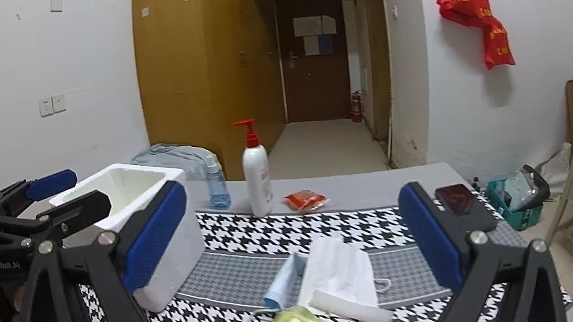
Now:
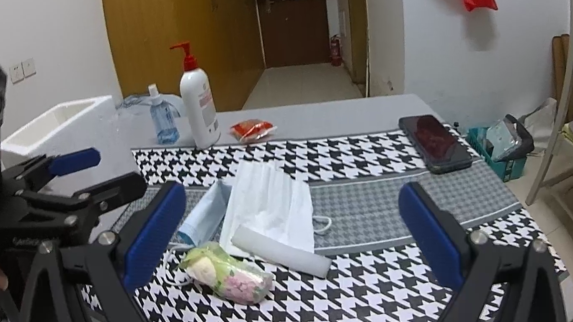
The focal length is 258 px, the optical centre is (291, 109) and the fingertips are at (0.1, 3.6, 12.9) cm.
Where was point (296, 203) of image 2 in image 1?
[360, 269]
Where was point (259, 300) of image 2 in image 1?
out of view
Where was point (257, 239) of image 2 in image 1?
[331, 300]
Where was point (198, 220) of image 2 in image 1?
[282, 288]
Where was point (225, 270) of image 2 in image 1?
out of view
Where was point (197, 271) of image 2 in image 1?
out of view
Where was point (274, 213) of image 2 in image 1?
[343, 279]
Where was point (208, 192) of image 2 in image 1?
[287, 264]
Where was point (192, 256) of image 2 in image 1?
[284, 319]
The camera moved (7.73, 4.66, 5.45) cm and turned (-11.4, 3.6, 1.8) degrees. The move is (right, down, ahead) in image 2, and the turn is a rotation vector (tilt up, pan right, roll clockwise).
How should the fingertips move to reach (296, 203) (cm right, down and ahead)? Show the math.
Same point in image 1: (360, 269)
Lens distortion: too large to triangulate
Depth: about 30.4 cm
Right of the camera: about 0.6 cm
Down from the camera: about 11.7 cm
Offset = (right, down, depth) - fingertips = (0.6, 11.7, 30.4) - (0.1, 3.6, 12.9) = (0.5, 8.1, 17.5) cm
If I closed now, would that point be between the fingertips? no
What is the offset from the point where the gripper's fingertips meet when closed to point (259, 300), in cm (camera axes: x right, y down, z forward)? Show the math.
Same point in image 1: out of view, so can't triangulate
Depth: about 18.4 cm
Right of the camera: about -2.9 cm
Down from the camera: about 17.3 cm
Offset = (right, down, depth) - fingertips = (-2.9, 17.3, 18.4) - (0.1, 3.6, 12.9) = (-3.0, 13.7, 5.5) cm
If I closed now, would that point be between the fingertips? no
